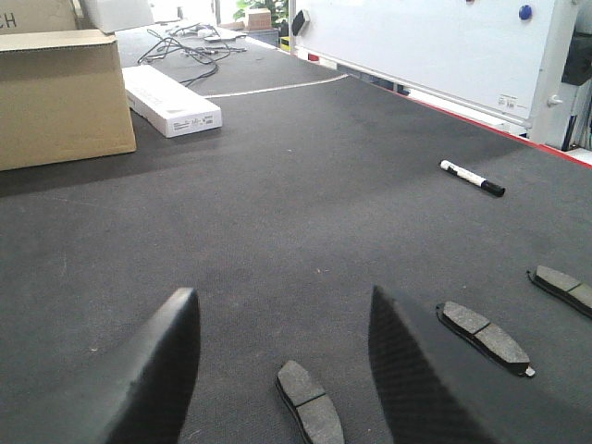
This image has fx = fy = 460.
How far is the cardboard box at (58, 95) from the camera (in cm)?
87.7
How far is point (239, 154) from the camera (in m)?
0.949
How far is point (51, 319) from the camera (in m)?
0.527
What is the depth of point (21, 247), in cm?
65.9
